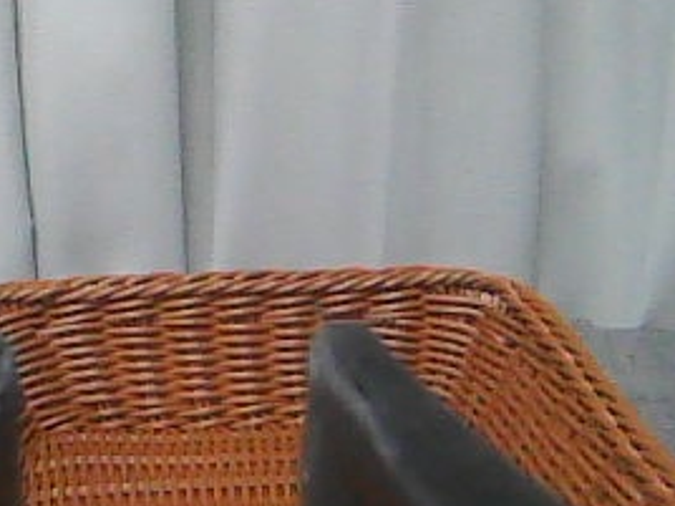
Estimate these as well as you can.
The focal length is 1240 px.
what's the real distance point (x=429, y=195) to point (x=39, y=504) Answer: Estimated: 271 millimetres.
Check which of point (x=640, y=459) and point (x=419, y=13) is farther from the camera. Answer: Point (x=419, y=13) is the more distant one.
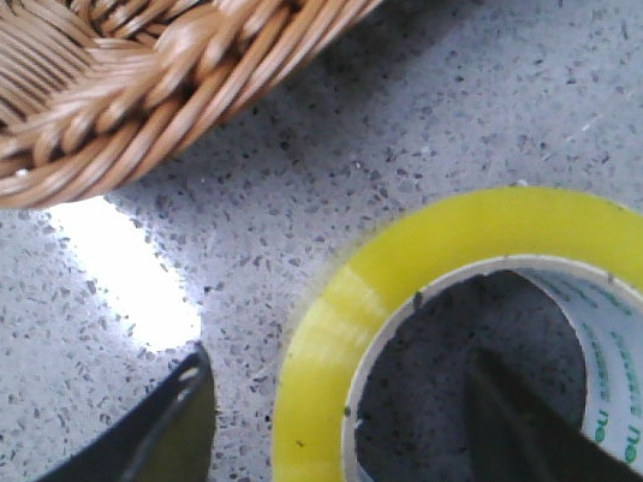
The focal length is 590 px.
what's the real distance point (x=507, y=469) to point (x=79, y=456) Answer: Estimated: 62 millimetres.
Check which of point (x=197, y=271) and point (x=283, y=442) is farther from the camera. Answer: Point (x=197, y=271) is the more distant one.
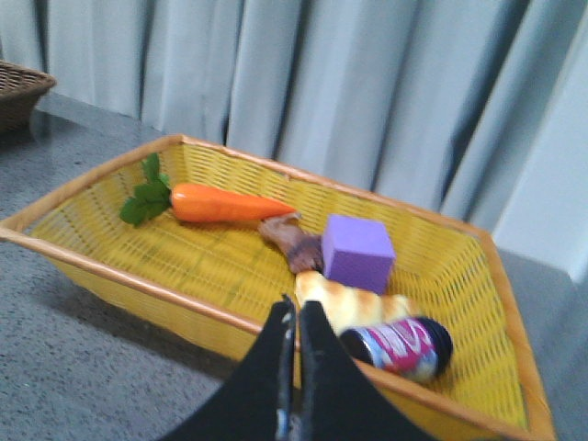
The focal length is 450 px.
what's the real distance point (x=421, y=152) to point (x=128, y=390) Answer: Estimated: 494 millimetres.
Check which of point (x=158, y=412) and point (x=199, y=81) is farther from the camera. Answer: Point (x=199, y=81) is the more distant one.
